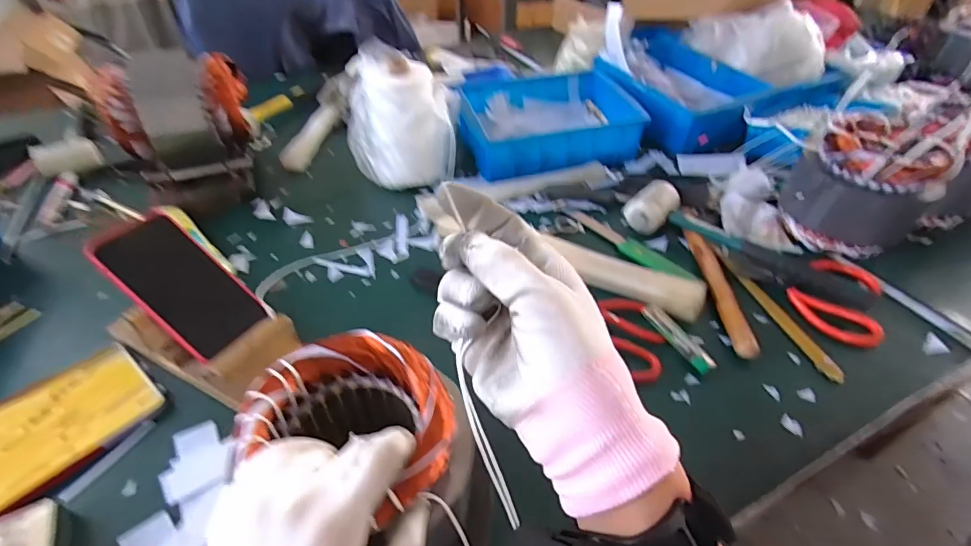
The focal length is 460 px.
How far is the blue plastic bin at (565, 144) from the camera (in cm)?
77.7
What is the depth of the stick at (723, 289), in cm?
55.0
